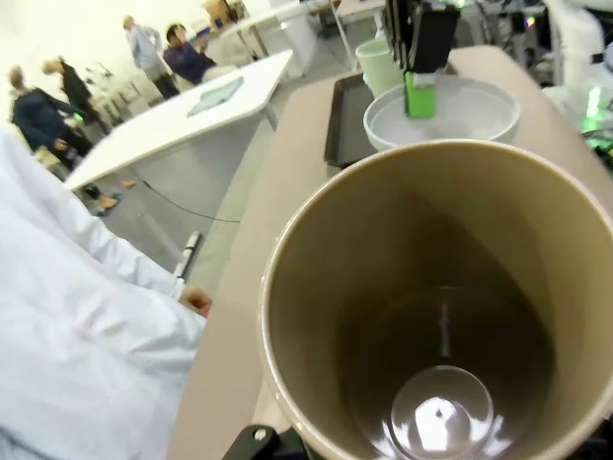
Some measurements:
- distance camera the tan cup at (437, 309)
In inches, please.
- Along the camera's viewing axis, the tan cup at (437, 309) is 5.1 in out.
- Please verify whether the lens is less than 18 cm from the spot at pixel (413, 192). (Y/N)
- Y
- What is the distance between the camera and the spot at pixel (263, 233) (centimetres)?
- The spot at pixel (263, 233) has a depth from the camera of 53.6 cm.
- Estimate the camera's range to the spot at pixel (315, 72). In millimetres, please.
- The distance from the camera to the spot at pixel (315, 72) is 3905 mm.
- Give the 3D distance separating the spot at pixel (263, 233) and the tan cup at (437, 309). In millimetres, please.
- The straight-line distance between the spot at pixel (263, 233) and the tan cup at (437, 309) is 424 mm.
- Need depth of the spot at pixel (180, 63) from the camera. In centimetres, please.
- The distance from the camera to the spot at pixel (180, 63) is 332.1 cm.
